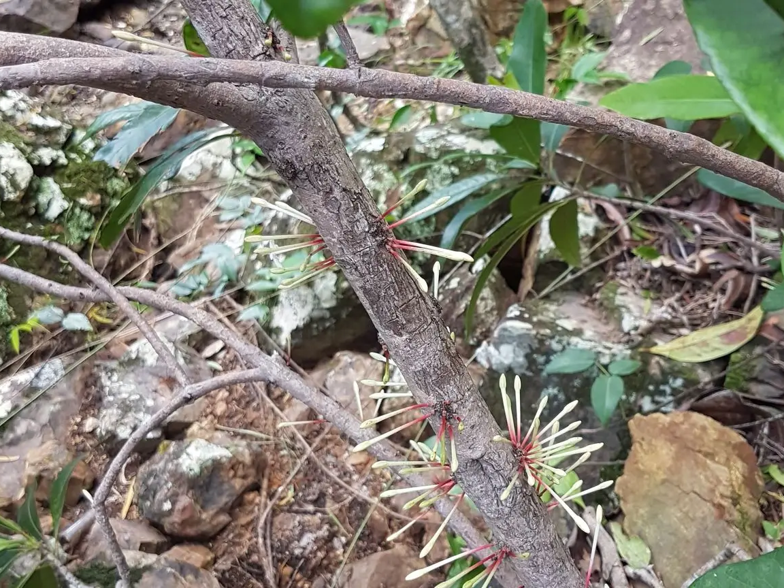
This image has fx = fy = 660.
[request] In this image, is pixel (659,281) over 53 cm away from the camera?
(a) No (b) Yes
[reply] (b) Yes
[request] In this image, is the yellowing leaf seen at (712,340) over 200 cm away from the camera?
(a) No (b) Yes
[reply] (a) No
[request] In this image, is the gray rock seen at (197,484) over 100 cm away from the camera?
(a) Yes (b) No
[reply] (b) No
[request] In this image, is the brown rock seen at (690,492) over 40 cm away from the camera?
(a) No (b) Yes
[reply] (b) Yes
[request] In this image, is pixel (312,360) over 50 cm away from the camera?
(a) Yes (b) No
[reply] (a) Yes
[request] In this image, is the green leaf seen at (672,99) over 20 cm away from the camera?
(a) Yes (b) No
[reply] (a) Yes
